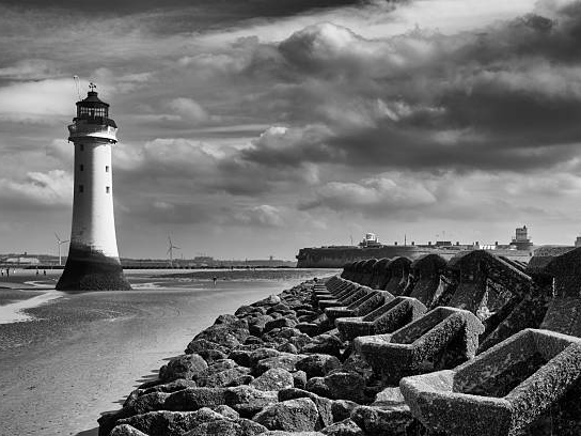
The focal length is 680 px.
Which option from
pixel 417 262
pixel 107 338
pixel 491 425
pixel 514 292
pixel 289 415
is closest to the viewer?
pixel 491 425

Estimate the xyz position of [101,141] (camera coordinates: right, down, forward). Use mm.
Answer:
(-11861, -4803, 42757)

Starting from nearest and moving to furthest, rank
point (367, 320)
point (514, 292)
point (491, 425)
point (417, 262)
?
point (491, 425), point (514, 292), point (367, 320), point (417, 262)

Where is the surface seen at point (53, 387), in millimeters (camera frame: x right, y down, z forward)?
(-3955, 2831, 11356)

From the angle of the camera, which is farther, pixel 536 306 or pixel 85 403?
pixel 85 403

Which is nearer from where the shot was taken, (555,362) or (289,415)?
(555,362)

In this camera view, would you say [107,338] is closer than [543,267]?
No

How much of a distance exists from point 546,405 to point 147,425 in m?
3.56

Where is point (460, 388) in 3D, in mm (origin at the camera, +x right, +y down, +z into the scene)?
(1132, 1133, 4529)

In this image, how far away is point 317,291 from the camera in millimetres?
23739

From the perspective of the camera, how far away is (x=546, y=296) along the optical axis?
6.04 m

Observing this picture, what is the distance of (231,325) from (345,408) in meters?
8.50

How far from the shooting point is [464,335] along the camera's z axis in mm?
5726

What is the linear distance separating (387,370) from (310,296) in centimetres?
1776

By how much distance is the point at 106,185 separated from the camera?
43.0m

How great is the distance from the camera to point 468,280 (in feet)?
26.5

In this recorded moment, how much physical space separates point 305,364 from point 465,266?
2.27 meters

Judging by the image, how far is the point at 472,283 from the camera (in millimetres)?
7944

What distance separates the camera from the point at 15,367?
45.7ft

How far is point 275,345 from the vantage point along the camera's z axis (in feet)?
33.4

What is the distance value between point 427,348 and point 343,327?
2.95m

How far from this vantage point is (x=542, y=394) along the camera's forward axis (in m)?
3.83

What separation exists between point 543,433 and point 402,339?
8.55 ft
